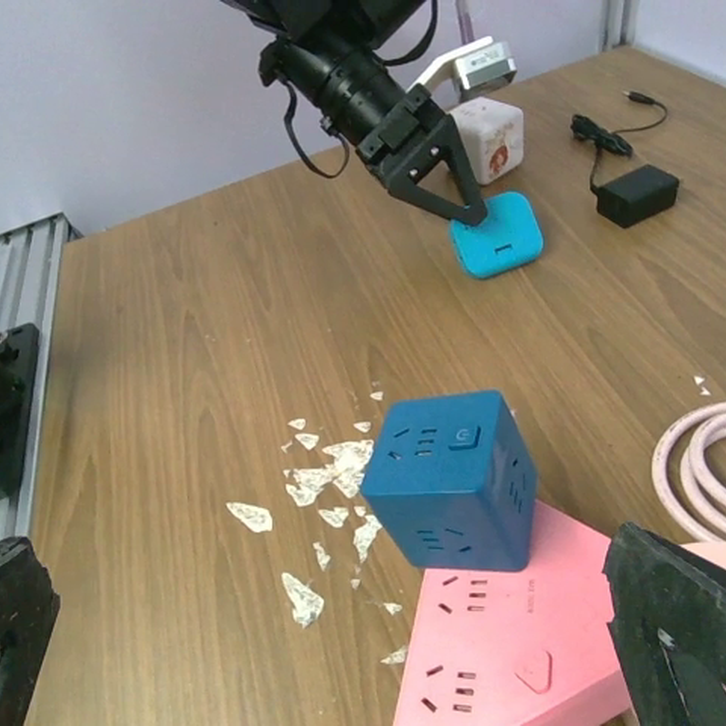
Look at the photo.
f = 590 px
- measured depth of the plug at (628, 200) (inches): 18.0
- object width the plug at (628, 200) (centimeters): 4.0
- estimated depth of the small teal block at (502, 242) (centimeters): 45.8
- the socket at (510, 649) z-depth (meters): 0.239
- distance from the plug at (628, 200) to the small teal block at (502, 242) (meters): 0.103
